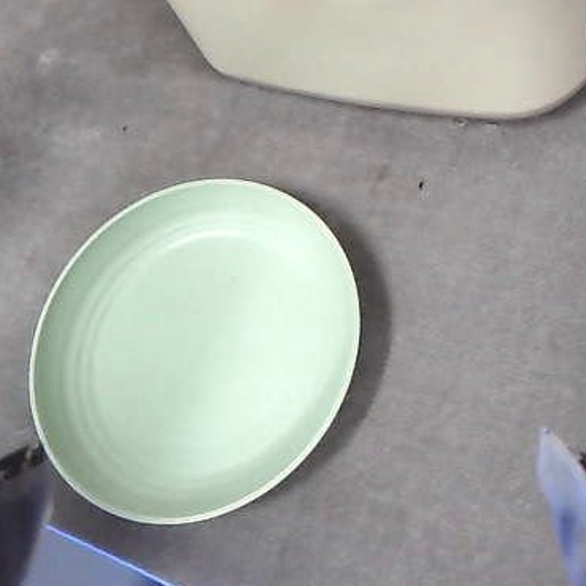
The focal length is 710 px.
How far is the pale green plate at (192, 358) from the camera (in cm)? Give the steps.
Physical span ≈ 19.8 cm
Edge pixels: (66, 479), (322, 223)
Span in the image = √((322 - 66)² + (479 - 223)²) = 362 px
Depth = focal length · physical span / span in the image = 710 · 19.8 / 362 = 38.8 cm
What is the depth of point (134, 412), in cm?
41.2
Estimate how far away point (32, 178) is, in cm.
50.5
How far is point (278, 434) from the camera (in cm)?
37.9
